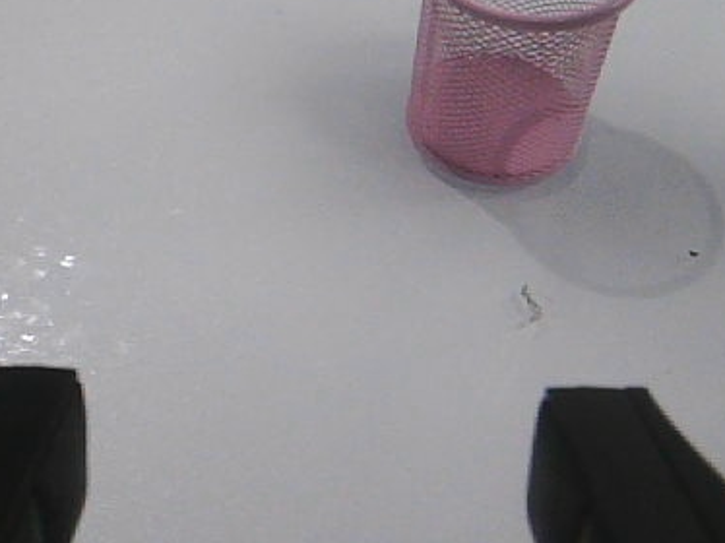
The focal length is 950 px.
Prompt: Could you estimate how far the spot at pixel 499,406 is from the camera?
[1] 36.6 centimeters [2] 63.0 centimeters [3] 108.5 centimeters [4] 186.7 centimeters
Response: 1

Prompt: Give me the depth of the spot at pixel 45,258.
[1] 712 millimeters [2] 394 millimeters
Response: 2

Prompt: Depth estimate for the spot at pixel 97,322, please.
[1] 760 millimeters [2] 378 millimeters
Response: 2

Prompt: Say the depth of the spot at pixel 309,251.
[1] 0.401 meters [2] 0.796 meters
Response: 1

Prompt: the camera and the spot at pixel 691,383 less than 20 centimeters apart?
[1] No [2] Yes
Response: 1

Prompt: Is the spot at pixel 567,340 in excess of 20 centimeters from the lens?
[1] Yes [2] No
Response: 1

